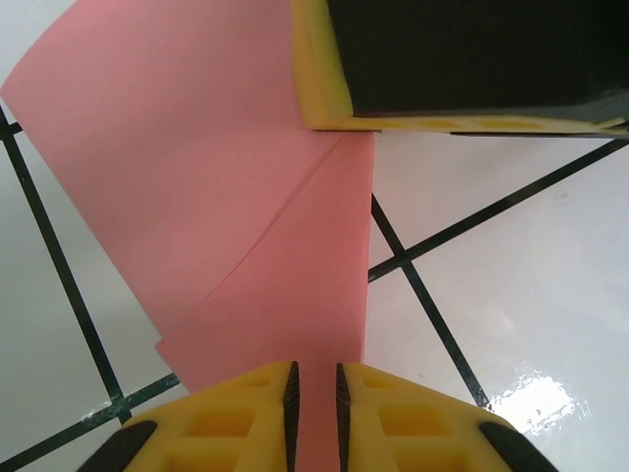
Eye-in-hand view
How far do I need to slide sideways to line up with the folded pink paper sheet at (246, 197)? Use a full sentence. Seen from the wrist camera, the folded pink paper sheet is offset from the fingertips by 2.4 centimeters left.
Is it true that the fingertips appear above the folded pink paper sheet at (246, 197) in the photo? No.
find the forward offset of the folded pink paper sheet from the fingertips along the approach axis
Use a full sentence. Looking down the gripper's axis, the fingertips are behind the folded pink paper sheet by 5.3 centimeters.
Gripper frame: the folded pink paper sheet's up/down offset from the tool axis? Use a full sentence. In gripper coordinates, the vertical delta from the gripper's pointing axis to the folded pink paper sheet is 2.7 centimeters up.
